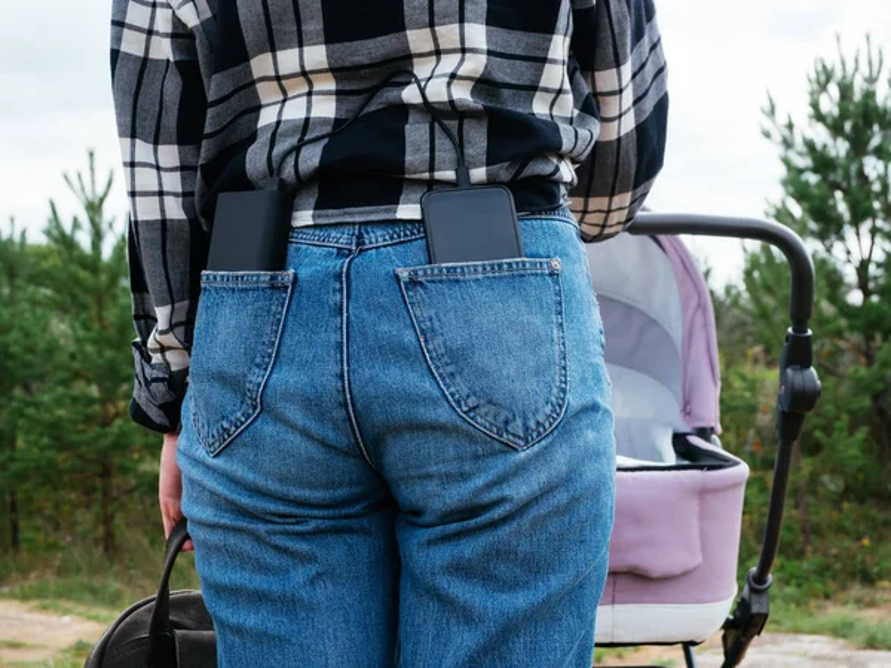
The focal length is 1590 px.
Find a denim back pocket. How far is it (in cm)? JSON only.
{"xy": [495, 342], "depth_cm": 118.7}
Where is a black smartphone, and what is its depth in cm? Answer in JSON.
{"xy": [471, 224], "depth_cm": 120.6}
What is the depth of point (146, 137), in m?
1.366
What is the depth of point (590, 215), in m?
1.517
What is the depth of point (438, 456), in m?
1.191
